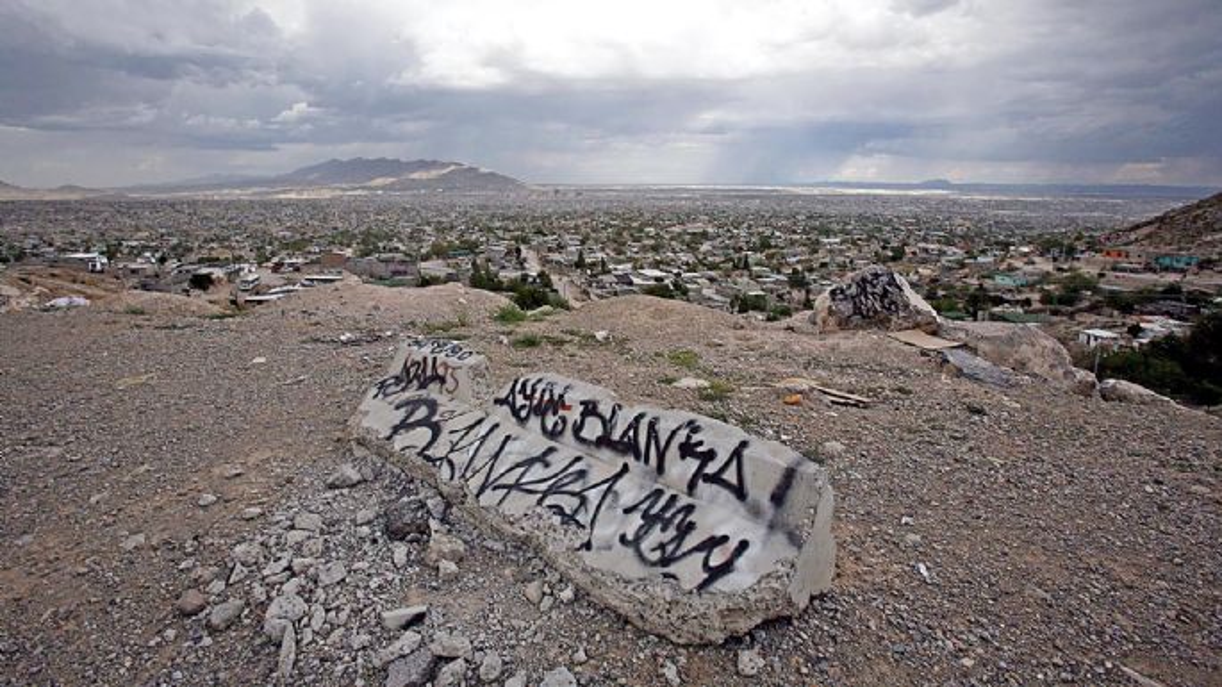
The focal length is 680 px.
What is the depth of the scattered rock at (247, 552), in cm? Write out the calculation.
Endpoints: (230, 554), (264, 554)
True size ≈ 23.9 cm
Size in pixels = 264 - 230 = 34 px
Distance = focal length · true size / size in pixels = 680 · 23.9 / 34 = 478.0 cm
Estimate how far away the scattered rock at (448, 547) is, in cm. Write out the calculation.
Endpoints: (426, 549), (467, 549)
True size ≈ 29.2 cm
Size in pixels = 467 - 426 = 41 px
Distance = focal length · true size / size in pixels = 680 · 29.2 / 41 = 484.3 cm
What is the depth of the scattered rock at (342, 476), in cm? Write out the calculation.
Endpoints: (325, 484), (363, 476)
True size ≈ 34.1 cm
Size in pixels = √((363 - 325)² + (484 - 476)²) = 39 px
Distance = focal length · true size / size in pixels = 680 · 34.1 / 39 = 594.6 cm
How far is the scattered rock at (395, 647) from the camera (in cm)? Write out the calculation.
Endpoints: (376, 665), (419, 633)
True size ≈ 32.0 cm
Size in pixels = √((419 - 376)² + (665 - 633)²) = 54 px
Distance = focal length · true size / size in pixels = 680 · 32.0 / 54 = 403.0 cm
